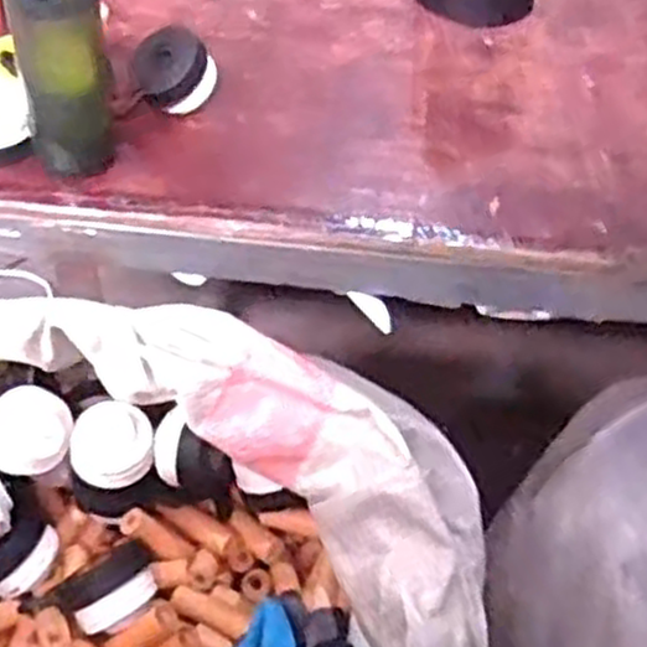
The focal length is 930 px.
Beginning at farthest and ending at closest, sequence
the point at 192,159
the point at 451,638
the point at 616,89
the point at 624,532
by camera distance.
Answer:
the point at 616,89 > the point at 192,159 > the point at 624,532 > the point at 451,638

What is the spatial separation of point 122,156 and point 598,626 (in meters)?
0.547

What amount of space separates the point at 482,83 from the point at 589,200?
196 millimetres

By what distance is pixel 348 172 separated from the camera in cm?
79.7

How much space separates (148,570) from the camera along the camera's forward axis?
2.525ft

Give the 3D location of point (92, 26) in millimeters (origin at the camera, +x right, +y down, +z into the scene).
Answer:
(-176, -226, 692)

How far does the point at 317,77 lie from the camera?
0.843 metres

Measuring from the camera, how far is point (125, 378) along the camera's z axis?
720mm

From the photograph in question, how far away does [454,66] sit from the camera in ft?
3.009

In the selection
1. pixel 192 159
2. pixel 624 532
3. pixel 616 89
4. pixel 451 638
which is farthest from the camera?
pixel 616 89

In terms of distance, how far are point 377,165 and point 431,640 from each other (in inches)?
15.19

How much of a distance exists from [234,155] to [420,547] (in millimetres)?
367

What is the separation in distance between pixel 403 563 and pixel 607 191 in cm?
35.9

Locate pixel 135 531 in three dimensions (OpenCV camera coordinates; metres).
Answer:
(-0.156, 0.172, 0.788)

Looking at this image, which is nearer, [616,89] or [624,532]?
[624,532]

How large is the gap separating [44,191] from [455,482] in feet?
1.352

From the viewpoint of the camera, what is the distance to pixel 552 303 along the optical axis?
2.574ft

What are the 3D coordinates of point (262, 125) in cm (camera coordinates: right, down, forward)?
(-5.5, -17.9, 82.7)

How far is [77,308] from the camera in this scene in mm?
704

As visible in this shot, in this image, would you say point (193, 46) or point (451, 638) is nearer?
point (451, 638)

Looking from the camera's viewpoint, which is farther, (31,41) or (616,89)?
(616,89)

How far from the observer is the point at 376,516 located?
701 mm

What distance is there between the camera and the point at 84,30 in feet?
2.243
